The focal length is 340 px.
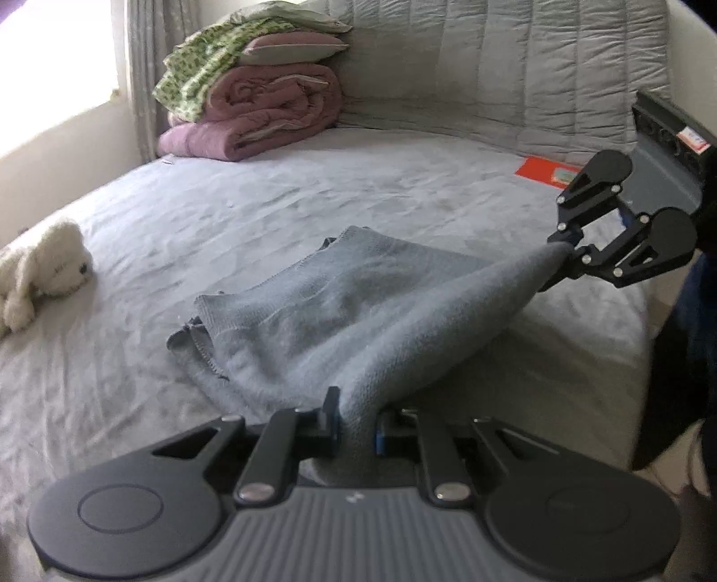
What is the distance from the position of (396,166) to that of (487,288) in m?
0.585

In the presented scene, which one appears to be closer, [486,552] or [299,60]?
[486,552]

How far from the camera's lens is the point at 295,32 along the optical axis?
802 mm

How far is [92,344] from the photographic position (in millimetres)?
308

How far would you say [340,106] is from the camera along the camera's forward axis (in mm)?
1075

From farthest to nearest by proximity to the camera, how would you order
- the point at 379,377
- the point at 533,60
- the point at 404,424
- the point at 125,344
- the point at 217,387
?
1. the point at 533,60
2. the point at 125,344
3. the point at 217,387
4. the point at 379,377
5. the point at 404,424

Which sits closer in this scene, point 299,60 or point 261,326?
point 261,326

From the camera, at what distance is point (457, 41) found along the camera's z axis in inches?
27.63

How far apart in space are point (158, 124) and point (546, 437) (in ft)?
8.256

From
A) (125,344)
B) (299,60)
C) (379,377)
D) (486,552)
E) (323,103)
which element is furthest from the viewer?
(323,103)

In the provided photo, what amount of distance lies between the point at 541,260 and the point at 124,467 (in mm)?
233

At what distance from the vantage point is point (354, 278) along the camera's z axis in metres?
0.296

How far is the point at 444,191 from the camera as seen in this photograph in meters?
0.551

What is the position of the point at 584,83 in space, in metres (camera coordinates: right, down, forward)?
(0.567, -0.573, 0.523)

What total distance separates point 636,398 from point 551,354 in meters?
0.094

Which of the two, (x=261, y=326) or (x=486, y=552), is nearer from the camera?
(x=486, y=552)

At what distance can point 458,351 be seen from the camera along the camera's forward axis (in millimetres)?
160

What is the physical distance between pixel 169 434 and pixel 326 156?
74.2 cm

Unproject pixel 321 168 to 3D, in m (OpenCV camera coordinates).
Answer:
(-0.074, -0.330, 0.698)

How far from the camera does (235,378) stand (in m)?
0.229

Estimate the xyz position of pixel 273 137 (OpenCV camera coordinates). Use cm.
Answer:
(-25.7, -56.8, 93.6)

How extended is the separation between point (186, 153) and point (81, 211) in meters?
0.452

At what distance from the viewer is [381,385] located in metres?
0.126
